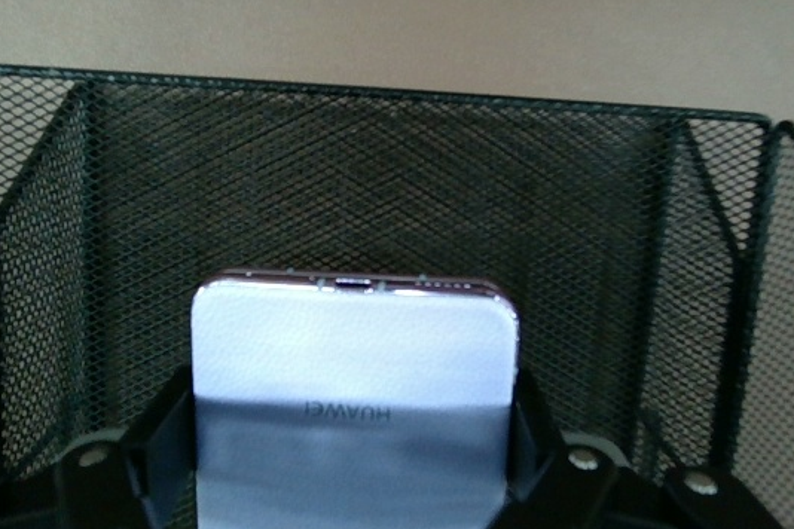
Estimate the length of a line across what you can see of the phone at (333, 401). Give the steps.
True size ≈ 7.3 cm
Endpoints: (195, 401), (510, 401)
Size in pixels = 510 - 195 = 315 px
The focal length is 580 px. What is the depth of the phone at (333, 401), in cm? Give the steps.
Distance = focal length · true size / size in pixels = 580 · 7.3 / 315 = 13.4 cm
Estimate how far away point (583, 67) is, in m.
0.24
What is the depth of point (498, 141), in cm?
24.0
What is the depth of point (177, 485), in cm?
13.1
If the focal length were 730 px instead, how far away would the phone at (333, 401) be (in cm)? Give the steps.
Distance = focal length · true size / size in pixels = 730 · 7.3 / 315 = 16.9 cm
